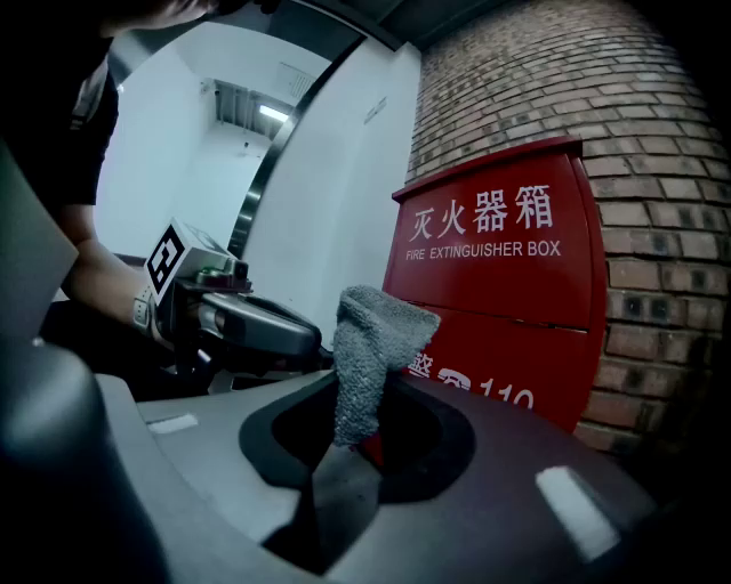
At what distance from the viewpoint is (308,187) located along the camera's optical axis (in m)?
0.594

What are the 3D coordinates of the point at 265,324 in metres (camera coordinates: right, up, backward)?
(-0.076, -0.028, -0.119)

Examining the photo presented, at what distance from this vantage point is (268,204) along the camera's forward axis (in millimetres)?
549

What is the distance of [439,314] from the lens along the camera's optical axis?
0.238m

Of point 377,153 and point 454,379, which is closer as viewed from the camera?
point 454,379

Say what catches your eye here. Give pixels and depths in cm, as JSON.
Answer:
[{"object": "grey cloth", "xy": [371, 353], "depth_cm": 9.5}, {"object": "box", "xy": [515, 274], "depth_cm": 16.2}]

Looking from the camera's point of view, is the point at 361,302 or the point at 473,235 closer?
the point at 361,302

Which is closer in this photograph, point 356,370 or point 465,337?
point 356,370

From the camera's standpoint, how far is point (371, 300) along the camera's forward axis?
119mm

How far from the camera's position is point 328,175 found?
0.614m

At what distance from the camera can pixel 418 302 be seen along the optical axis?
10.69 inches

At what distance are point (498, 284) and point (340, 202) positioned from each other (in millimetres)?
629

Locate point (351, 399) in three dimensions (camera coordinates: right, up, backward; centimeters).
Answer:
(-0.7, -6.2, -8.3)

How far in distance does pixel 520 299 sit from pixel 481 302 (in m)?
0.047

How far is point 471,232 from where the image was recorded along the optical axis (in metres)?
0.217

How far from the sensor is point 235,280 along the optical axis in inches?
6.23

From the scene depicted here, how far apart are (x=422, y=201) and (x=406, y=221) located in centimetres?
5.2

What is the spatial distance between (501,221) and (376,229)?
0.475 meters
